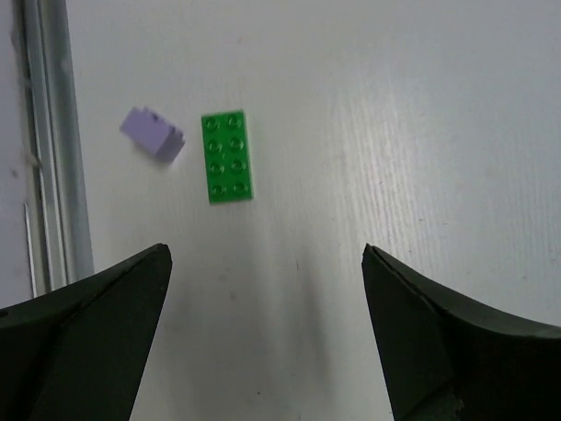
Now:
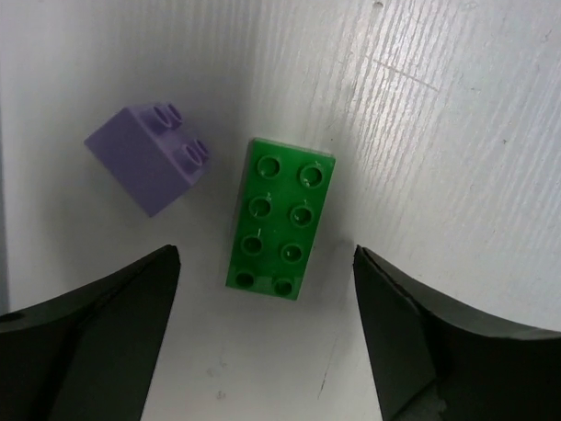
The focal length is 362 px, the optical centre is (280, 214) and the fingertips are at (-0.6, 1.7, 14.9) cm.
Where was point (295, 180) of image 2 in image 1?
[226, 126]
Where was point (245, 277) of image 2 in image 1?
[217, 189]
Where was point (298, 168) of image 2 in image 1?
[227, 120]
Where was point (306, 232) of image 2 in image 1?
[241, 150]
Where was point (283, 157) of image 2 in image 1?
[218, 117]
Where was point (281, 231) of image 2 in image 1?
[227, 154]
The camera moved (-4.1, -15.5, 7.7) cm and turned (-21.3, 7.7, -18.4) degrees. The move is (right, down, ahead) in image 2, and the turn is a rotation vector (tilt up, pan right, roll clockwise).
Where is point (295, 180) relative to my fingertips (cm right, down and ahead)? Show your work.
In image 1: (226, 126)
Lens distortion: small
Without the rotation = (226, 126) rotated by (21.3, -7.7, 18.4) degrees = (222, -68)
Disparity in y = -68 - 180 = -248 px
Pixels from centre = -68 - 214 = -282 px
Depth = (focal length * move down - pixels from centre * move ahead) / disparity = (362 * (-15.5) - (-282) * 7.7) / (-248) = (-5611 - (-2171.4)) / (-248) = -3439.6 / (-248) = 13.9 cm
Right of the camera = (x - centre x) * depth / focal length = (295 - 280) * 13.9 / 362 = 0.6 cm
Down from the camera = (y - centre y) * depth / focal length = (180 - 214) * 13.9 / 362 = -1.3 cm
From the fingertips = (right, down, depth) - fingertips = (0.6, -1.3, 13.9) - (-0.6, 1.7, 14.9) = (1.2, -3.0, -1.0) cm
Would closing now pinch that exact spot? no
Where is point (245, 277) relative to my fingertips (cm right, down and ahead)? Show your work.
In image 1: (217, 189)
Lens distortion: small
Without the rotation = (217, 189) rotated by (21.3, -7.7, 18.4) degrees = (192, 11)
Disparity in y = 11 - 277 = -266 px
Pixels from centre = 11 - 214 = -203 px
Depth = (focal length * move down - pixels from centre * move ahead) / disparity = (362 * (-15.5) - (-203) * 7.7) / (-266) = (-5611 - (-1563.1)) / (-266) = -4047.9 / (-266) = 15.2 cm
Right of the camera = (x - centre x) * depth / focal length = (245 - 280) * 15.2 / 362 = -1.5 cm
Down from the camera = (y - centre y) * depth / focal length = (277 - 214) * 15.2 / 362 = 2.6 cm
From the fingertips = (right, down, depth) - fingertips = (-1.5, 2.6, 15.2) - (-0.6, 1.7, 14.9) = (-0.9, 0.9, 0.3) cm
Would closing now pinch that exact spot? yes
